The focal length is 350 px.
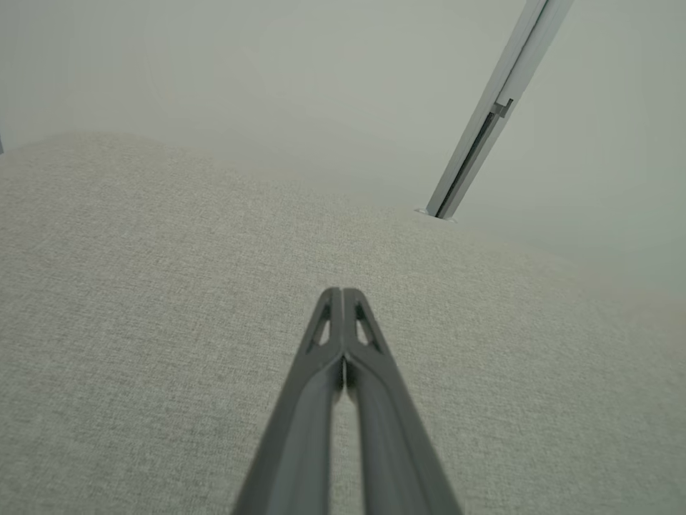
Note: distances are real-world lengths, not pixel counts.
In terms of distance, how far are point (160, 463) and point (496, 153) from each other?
2.532 feet

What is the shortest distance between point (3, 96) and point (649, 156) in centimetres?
135.2

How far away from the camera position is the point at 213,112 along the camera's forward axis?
0.716 metres

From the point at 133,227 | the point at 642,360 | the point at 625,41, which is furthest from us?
the point at 625,41

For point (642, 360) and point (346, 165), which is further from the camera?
point (346, 165)

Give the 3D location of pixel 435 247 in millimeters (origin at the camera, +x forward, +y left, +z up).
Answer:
(379, -102, 11)

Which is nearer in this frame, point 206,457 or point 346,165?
point 206,457

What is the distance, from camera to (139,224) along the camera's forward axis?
0.891ft

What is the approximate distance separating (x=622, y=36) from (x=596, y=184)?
284 millimetres

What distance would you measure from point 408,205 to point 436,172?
0.095 meters

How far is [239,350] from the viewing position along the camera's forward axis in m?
0.204

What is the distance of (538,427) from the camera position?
0.221 meters

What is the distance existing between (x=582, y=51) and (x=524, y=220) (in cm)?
34.3

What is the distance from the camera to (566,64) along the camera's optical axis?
63.0 cm

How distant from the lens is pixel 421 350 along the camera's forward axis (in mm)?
243

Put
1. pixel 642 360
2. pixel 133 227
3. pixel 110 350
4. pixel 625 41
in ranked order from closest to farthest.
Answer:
pixel 110 350 < pixel 133 227 < pixel 642 360 < pixel 625 41

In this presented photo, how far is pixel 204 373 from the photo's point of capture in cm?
18.7

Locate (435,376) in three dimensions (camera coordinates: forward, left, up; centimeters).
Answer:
(22.9, -6.3, -8.0)

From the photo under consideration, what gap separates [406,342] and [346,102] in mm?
579

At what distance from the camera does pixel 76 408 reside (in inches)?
6.20

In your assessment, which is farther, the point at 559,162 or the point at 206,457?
the point at 559,162

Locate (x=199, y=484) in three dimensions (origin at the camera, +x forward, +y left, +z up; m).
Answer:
(0.148, 0.063, -0.100)

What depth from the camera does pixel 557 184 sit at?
0.750 meters
